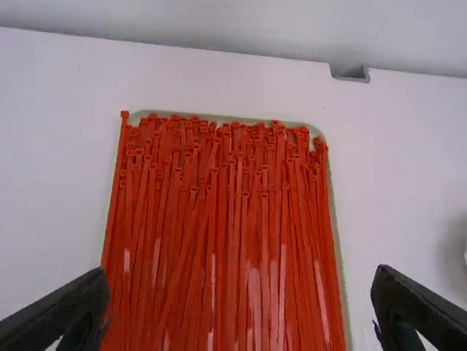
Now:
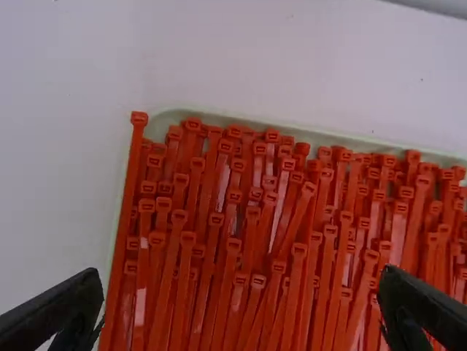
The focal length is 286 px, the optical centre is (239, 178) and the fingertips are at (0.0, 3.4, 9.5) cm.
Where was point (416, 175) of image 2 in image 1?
[277, 131]
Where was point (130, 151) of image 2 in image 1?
[121, 129]
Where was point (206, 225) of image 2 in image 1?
[162, 162]
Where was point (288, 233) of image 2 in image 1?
[208, 164]
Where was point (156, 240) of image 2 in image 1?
[136, 167]
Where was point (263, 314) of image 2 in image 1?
[198, 205]
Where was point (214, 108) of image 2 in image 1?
[166, 106]
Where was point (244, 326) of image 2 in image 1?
[187, 211]
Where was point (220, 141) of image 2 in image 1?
[167, 122]
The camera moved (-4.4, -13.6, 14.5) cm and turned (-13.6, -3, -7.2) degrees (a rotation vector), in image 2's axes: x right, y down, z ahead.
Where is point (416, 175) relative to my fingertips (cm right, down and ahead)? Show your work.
In image 1: (277, 131)
Lens distortion: small
Corrected for the turn = (277, 131) rotated by (13.6, 3, 7.2) degrees = (306, 63)
Disparity in y = 63 - 175 = -112 px
Pixels from centre = 63 - 178 = -115 px
Depth = (focal length * move down - pixels from centre * move ahead) / disparity = (286 * (-13.6) - (-115) * 14.5) / (-112) = (-3889.6 - (-1667.5)) / (-112) = -2222.1 / (-112) = 19.8 cm
Right of the camera = (x - centre x) * depth / focal length = (416 - 239) * 19.8 / 286 = 12.3 cm
Down from the camera = (y - centre y) * depth / focal length = (175 - 178) * 19.8 / 286 = -0.2 cm
From the fingertips = (right, down, depth) - fingertips = (12.3, -0.2, 19.8) - (0.0, 3.4, 9.5) = (12.3, -3.6, 10.3) cm
Would closing now pinch that exact spot? no
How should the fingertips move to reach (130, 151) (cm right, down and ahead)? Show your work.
In image 1: (121, 129)
Lens distortion: small
Corrected for the turn = (121, 129) rotated by (13.6, 3, 7.2) degrees = (142, 42)
Disparity in y = 42 - 151 = -109 px
Pixels from centre = 42 - 178 = -136 px
Depth = (focal length * move down - pixels from centre * move ahead) / disparity = (286 * (-13.6) - (-136) * 14.5) / (-109) = (-3889.6 - (-1972)) / (-109) = -1917.6 / (-109) = 17.6 cm
Right of the camera = (x - centre x) * depth / focal length = (130 - 239) * 17.6 / 286 = -6.7 cm
Down from the camera = (y - centre y) * depth / focal length = (151 - 178) * 17.6 / 286 = -1.7 cm
From the fingertips = (right, down, depth) - fingertips = (-6.7, -1.7, 17.6) - (0.0, 3.4, 9.5) = (-6.7, -5.1, 8.1) cm
Would closing now pinch that exact spot? no
